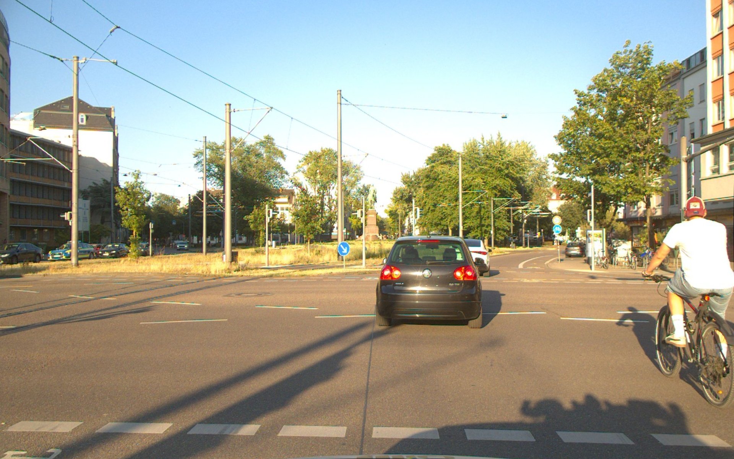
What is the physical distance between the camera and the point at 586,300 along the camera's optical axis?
45.9ft

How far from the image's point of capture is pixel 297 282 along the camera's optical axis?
20624 mm

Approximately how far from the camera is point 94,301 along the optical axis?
1484cm

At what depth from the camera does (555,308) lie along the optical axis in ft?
41.5

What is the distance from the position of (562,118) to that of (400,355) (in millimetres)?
49175

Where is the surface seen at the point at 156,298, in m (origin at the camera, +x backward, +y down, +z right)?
(-15.81, 1.76, -5.54)

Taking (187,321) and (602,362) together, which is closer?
(602,362)

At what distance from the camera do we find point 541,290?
1673 centimetres

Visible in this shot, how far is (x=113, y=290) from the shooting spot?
17.9 metres

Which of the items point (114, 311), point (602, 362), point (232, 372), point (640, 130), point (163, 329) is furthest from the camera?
point (640, 130)

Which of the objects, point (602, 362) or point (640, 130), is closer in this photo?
point (602, 362)

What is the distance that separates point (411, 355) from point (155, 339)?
12.7ft

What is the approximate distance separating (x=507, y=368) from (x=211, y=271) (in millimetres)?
21210

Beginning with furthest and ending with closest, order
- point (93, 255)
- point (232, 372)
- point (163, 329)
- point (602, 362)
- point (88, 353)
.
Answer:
point (93, 255)
point (163, 329)
point (88, 353)
point (602, 362)
point (232, 372)

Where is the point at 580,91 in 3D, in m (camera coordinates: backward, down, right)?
(-52.10, -10.74, 17.48)

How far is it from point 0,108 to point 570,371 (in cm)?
7373

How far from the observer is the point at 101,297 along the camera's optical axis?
636 inches

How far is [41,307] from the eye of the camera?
45.2ft

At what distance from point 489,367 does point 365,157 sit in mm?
35831

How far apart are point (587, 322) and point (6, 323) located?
33.7 feet

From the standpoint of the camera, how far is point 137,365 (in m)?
7.15

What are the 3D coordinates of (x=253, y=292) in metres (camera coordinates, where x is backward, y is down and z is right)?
(-16.70, 1.72, -3.24)

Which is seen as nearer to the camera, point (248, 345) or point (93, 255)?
point (248, 345)
